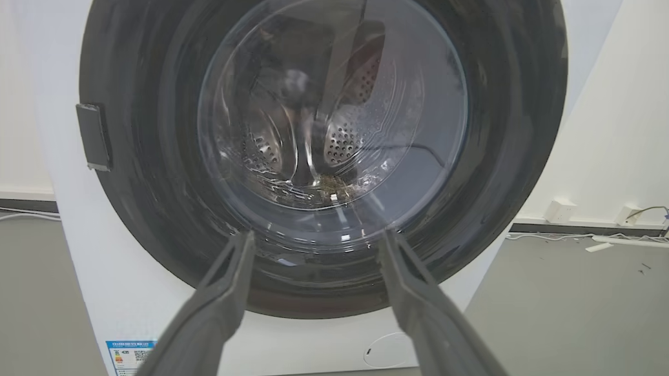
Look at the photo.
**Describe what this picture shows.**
Two dark gripper fingers reach toward the round glass door of a white front-loading washing machine, with its metal drum visible inside.

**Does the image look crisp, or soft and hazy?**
Soft and slightly hazy

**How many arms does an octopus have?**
Eight

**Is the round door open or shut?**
Shut

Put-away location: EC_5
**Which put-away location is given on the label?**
The put-away location is EC_5.

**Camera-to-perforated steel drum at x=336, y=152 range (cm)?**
39.8 centimetres

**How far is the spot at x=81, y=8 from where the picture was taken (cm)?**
24.9 centimetres

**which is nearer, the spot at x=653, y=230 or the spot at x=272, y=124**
the spot at x=272, y=124

